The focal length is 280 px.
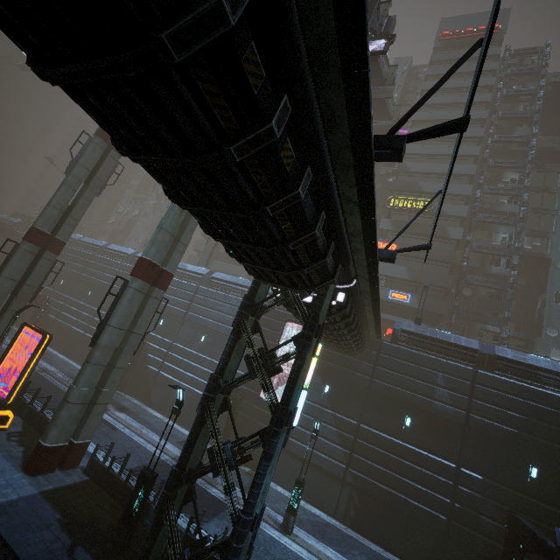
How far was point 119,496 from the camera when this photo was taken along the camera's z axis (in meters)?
12.1

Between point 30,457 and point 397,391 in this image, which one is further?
point 397,391

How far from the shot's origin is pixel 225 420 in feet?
74.4

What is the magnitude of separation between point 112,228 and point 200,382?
166 ft

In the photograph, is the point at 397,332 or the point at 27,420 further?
the point at 397,332

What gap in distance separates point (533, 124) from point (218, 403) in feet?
156

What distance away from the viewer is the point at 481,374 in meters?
18.2

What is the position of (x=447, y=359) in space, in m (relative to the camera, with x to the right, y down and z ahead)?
(11.66, 5.51, 19.48)

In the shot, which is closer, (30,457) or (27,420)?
(30,457)

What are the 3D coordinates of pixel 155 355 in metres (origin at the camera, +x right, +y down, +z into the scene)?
(-12.08, 7.33, 27.12)

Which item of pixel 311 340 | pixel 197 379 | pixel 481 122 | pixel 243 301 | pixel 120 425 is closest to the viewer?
pixel 311 340

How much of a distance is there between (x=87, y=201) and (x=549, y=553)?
32732 mm

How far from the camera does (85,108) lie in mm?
3957

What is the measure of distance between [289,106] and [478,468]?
22051 mm

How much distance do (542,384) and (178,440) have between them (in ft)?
80.9

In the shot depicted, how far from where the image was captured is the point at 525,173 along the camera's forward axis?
32.6 metres

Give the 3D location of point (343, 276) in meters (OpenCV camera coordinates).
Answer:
(2.73, -0.13, 12.05)

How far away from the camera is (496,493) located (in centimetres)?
1590

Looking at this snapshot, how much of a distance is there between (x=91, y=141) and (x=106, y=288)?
17.9m

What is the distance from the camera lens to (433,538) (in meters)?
16.2

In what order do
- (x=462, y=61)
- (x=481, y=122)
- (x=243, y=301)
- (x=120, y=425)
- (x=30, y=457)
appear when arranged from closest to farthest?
(x=462, y=61), (x=243, y=301), (x=30, y=457), (x=120, y=425), (x=481, y=122)

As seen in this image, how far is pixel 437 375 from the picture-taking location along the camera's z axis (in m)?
19.0

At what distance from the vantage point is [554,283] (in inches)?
1156
